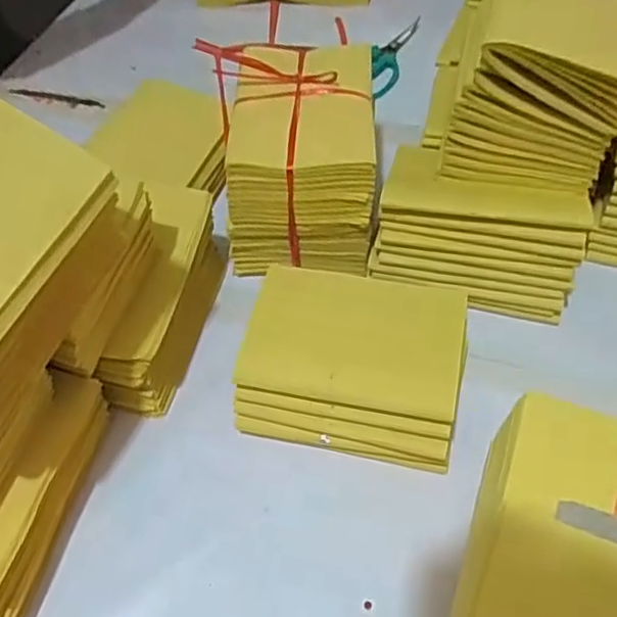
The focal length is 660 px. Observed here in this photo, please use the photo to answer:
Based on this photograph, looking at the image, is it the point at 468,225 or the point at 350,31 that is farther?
the point at 350,31

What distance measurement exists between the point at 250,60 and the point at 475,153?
223 mm

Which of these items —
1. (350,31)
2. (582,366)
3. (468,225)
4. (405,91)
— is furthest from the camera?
(350,31)

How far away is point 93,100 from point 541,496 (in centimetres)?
69.3

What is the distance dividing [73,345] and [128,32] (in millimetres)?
543

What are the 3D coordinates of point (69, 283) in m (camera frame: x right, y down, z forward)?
(-0.140, -0.015, 0.385)

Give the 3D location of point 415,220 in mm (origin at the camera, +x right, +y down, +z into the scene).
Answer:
(88, -73, 543)

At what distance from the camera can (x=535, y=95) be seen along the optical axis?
475 mm

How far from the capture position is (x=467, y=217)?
0.540 m

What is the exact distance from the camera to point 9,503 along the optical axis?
418 millimetres

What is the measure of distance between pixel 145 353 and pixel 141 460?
0.089 meters

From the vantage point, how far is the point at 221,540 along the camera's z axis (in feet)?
1.570

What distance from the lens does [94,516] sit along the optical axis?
1.592 feet

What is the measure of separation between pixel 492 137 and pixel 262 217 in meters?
0.192

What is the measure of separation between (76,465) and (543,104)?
16.66 inches

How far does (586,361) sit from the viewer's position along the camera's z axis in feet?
2.012

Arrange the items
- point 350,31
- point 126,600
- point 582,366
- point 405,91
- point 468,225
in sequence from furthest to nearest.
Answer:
point 350,31, point 405,91, point 582,366, point 468,225, point 126,600

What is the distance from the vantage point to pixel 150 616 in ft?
1.508

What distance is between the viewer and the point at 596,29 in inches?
25.03

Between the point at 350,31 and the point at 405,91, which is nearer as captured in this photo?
the point at 405,91

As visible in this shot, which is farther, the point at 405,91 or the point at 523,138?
the point at 405,91

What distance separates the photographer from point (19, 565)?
16.36 inches

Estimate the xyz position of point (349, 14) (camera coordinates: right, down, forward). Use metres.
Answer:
(0.056, -0.396, 0.888)
